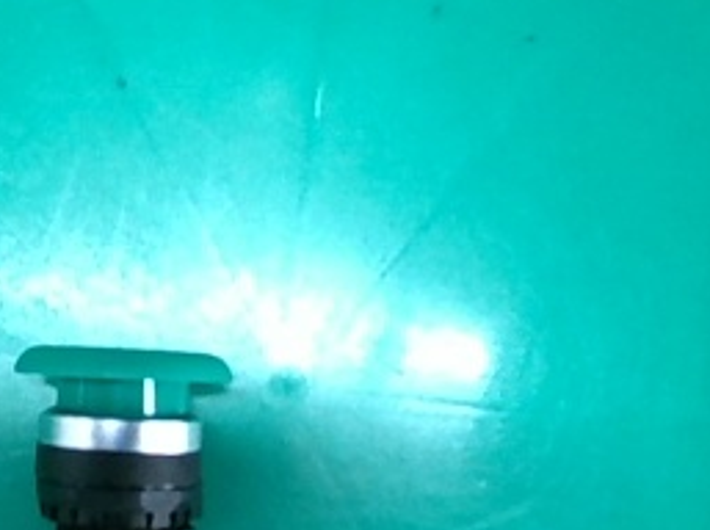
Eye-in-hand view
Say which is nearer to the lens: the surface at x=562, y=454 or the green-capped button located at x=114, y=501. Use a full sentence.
Comparing the surface at x=562, y=454 with the green-capped button located at x=114, y=501, the nearer to the camera is the green-capped button located at x=114, y=501.
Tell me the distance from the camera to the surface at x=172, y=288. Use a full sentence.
In this image, the depth of the surface at x=172, y=288 is roughly 211 millimeters.
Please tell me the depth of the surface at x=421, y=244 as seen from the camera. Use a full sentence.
The depth of the surface at x=421, y=244 is 220 millimeters.
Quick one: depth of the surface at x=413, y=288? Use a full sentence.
The photo places the surface at x=413, y=288 at a depth of 219 millimeters.
